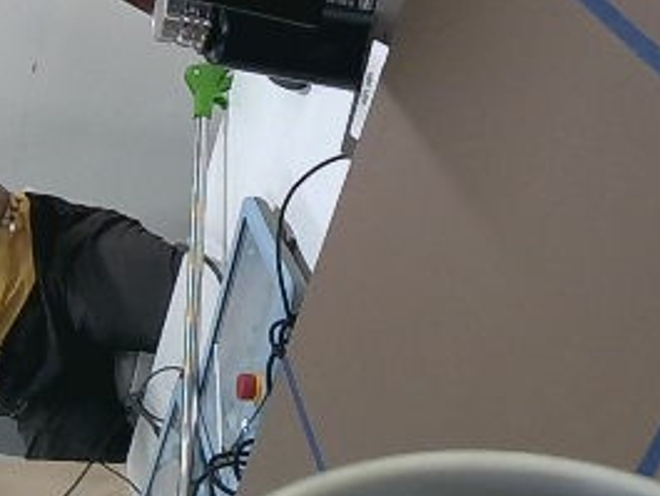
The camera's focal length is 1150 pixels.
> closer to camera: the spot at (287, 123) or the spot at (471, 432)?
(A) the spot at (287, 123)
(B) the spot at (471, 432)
B
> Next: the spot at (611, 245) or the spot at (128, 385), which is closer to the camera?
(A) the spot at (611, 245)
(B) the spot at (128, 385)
A
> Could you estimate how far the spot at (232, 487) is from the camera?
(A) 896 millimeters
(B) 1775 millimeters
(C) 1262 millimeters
C
